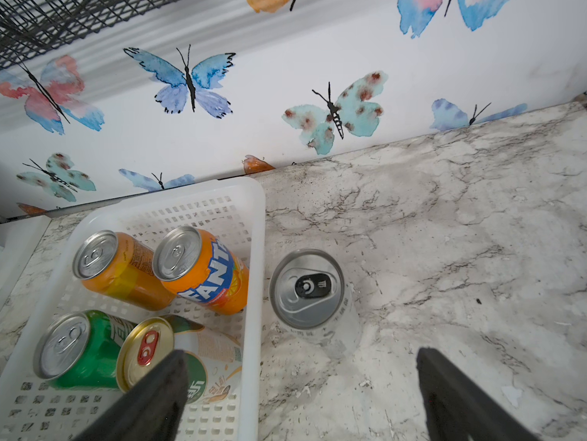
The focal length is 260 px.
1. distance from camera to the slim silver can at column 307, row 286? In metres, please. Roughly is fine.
Maybe 0.18 metres.
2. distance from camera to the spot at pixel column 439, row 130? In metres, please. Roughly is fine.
Maybe 0.40 metres.
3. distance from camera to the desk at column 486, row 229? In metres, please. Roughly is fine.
Maybe 0.30 metres.
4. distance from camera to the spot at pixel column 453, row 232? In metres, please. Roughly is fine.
Maybe 0.31 metres.
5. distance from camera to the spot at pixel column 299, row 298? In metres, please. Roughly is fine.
Maybe 0.17 metres.
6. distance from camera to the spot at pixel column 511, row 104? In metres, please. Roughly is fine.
Maybe 0.37 metres.
